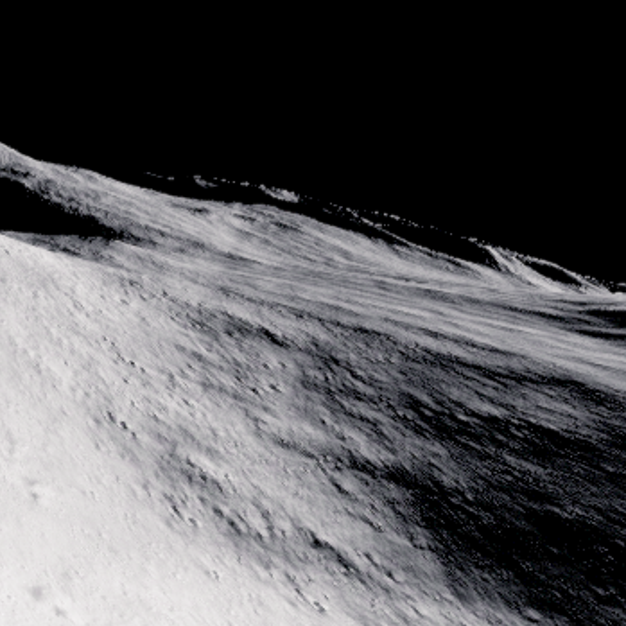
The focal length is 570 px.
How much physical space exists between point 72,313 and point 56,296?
283cm

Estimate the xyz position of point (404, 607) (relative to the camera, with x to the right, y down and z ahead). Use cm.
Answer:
(519, 1678, 3130)

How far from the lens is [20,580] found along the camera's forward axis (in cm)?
1560

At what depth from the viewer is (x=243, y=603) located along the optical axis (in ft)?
78.3

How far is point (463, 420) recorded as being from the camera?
202ft

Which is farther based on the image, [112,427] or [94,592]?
[112,427]

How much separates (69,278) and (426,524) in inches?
1667

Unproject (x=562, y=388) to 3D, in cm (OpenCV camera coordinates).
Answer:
(3199, 1066, 7978)

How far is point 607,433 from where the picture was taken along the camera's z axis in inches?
2577

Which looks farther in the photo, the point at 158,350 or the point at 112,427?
the point at 158,350

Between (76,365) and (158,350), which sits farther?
(158,350)

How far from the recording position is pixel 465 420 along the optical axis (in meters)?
61.6

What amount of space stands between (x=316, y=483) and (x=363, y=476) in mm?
5393

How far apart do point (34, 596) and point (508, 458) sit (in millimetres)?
48014

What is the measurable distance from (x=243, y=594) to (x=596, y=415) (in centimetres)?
5817

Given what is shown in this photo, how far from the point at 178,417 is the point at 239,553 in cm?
1393

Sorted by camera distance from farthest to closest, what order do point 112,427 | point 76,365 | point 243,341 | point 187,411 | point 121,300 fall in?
point 243,341, point 121,300, point 187,411, point 76,365, point 112,427

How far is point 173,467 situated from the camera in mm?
33329

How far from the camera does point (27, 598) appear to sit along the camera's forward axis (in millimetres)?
14725

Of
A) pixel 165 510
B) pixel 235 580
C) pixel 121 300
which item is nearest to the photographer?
pixel 235 580

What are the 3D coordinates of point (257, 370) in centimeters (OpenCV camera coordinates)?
(-585, 615, 5833)

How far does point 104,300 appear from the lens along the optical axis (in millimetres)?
58313

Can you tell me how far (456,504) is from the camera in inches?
1771
